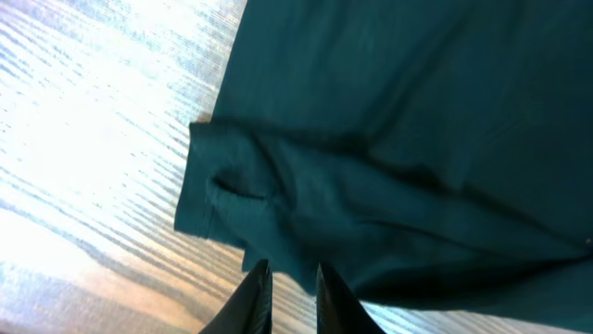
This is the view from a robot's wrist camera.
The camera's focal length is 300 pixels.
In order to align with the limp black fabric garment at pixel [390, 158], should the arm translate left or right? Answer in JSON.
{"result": "right"}

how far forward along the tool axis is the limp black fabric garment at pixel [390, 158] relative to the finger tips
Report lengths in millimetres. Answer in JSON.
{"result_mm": 94}

